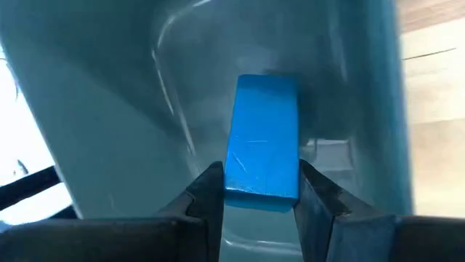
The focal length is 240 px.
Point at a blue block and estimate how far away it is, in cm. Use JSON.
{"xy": [262, 157], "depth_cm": 9.6}
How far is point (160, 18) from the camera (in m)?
0.139
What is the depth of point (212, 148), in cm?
16.3
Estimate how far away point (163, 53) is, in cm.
15.1
